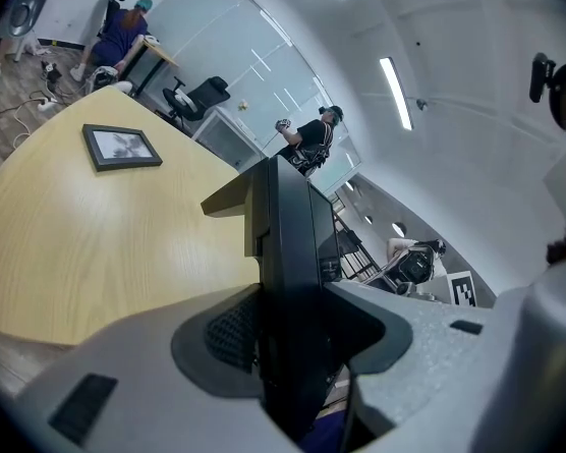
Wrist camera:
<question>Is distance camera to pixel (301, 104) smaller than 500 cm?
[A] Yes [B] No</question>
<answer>[A] Yes</answer>
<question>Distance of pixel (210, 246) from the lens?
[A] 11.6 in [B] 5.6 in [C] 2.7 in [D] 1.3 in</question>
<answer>[A] 11.6 in</answer>
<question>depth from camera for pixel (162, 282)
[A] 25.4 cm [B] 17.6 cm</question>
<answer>[B] 17.6 cm</answer>
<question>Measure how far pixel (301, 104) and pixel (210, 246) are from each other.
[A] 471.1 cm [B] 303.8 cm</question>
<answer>[B] 303.8 cm</answer>
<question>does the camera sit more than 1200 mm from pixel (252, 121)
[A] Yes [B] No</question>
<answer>[A] Yes</answer>
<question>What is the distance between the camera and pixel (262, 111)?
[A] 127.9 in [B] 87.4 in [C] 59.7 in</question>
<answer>[B] 87.4 in</answer>
